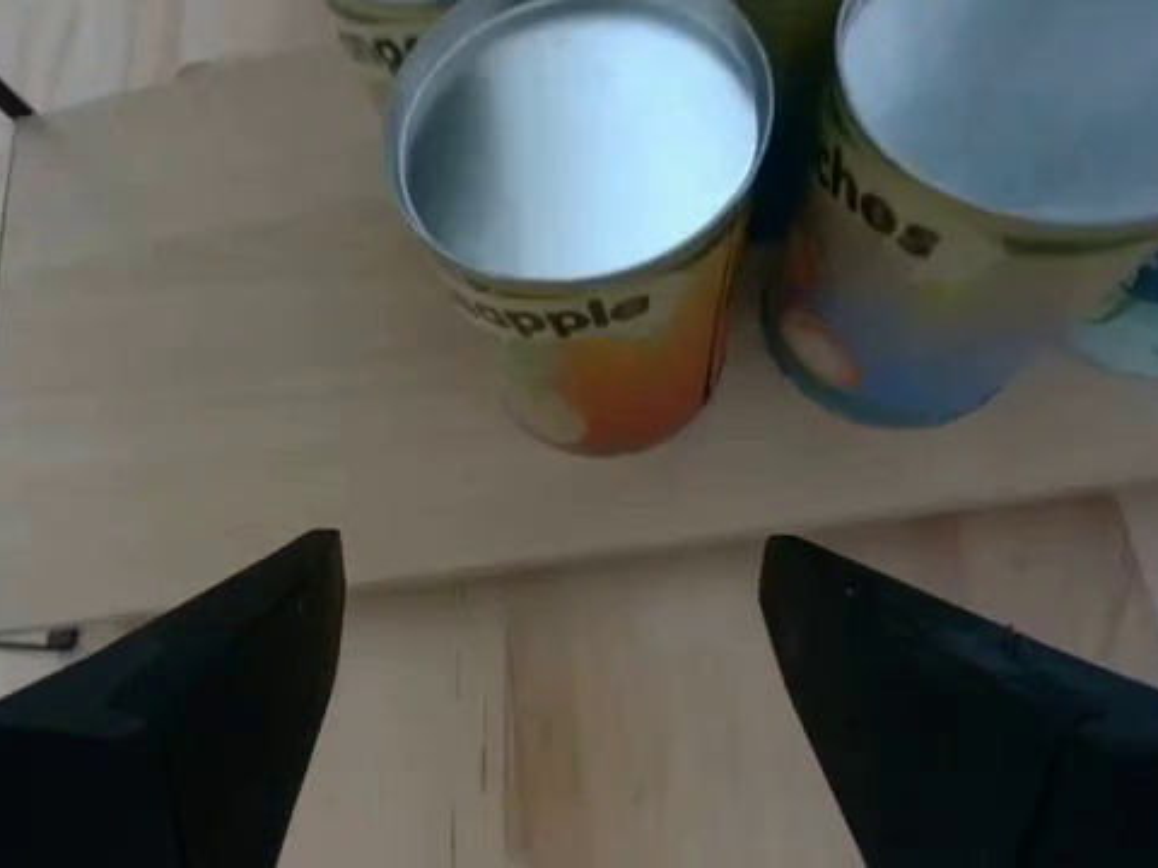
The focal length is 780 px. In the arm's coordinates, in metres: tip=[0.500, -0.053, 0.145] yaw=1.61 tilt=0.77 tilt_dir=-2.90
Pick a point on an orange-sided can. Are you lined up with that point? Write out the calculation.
Orange-sided can: pixel (582, 218)
Going straight down, the gripper lands at: (626, 680)
Offset right in the image ≈ 0.004 m
Offset up in the image ≈ 0.056 m
Image right, in the arm's axes = (cos(yaw), sin(yaw)) = (cos(1.61), sin(1.61)) = (-0.039, 0.999)
Image up, in the arm's axes = (-sin(yaw), cos(yaw)) = (-0.999, -0.039)
Move = offset right · image right + offset up · image up = 0.004 · (-0.039, 0.999) + 0.056 · (-0.999, -0.039) = (-0.056, 0.002) m
Goal = tip + move = (0.500, -0.053) + (-0.056, 0.002) = (0.444, -0.051) m
Distance to move = √((-0.056)² + 0.002²) = 0.056 m
Lined up (within 0.02 m)? 0.056 ≥ 0.02, so no
